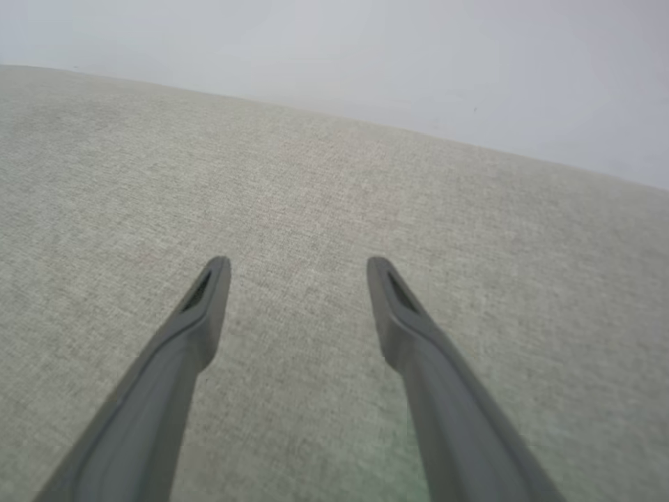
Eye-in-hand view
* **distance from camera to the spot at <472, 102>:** 412 millimeters
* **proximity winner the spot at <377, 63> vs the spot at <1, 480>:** The spot at <1, 480>
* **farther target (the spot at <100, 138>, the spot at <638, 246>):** The spot at <100, 138>
